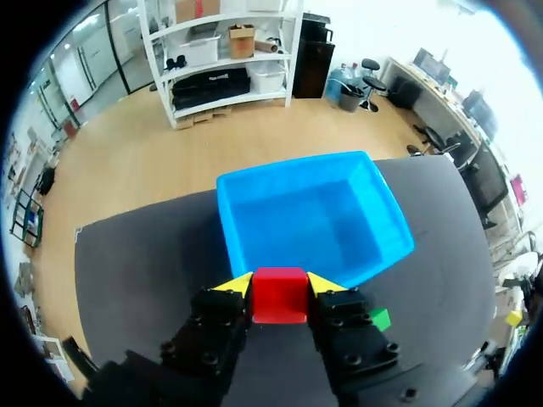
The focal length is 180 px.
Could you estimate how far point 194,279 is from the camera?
0.721ft

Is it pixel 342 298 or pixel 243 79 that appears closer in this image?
pixel 342 298

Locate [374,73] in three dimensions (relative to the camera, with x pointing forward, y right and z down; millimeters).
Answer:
(1575, 1229, -1739)

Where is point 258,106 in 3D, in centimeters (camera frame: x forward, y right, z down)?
(150.7, -20.4, -96.8)

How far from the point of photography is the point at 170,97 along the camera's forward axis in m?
1.141

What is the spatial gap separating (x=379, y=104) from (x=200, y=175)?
7.709 ft

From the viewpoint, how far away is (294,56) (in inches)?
41.71

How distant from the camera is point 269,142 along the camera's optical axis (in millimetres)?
1303

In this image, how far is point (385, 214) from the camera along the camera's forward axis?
231 mm

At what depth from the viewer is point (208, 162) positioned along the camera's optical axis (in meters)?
1.182

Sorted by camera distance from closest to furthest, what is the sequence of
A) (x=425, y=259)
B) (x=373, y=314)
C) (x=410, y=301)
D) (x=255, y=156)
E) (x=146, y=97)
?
(x=373, y=314)
(x=410, y=301)
(x=425, y=259)
(x=255, y=156)
(x=146, y=97)

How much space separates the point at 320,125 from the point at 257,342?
161.2cm

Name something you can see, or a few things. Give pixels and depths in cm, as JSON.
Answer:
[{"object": "red cube", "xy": [279, 294], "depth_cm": 9.8}, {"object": "blue box", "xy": [313, 215], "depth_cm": 27.0}]

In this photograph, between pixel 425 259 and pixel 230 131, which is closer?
pixel 425 259

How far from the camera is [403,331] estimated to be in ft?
0.631

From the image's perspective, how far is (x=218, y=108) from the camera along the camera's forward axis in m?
1.392

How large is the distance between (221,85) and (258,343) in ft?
5.423

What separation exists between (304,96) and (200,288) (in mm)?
1938
